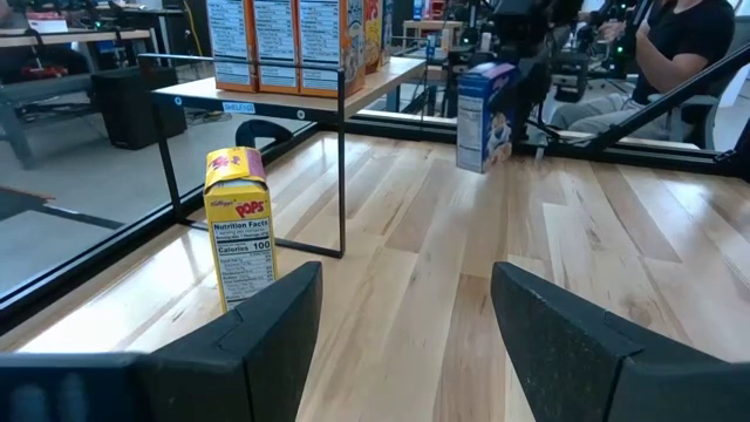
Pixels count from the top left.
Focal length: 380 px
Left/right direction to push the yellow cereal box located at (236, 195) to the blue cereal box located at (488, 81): right.
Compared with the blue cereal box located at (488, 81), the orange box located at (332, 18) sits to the left in the photo.
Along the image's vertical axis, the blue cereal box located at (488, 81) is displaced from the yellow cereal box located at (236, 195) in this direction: up.
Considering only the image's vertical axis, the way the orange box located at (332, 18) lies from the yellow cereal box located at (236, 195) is up.
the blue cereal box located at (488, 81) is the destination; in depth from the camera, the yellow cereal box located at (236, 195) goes farther
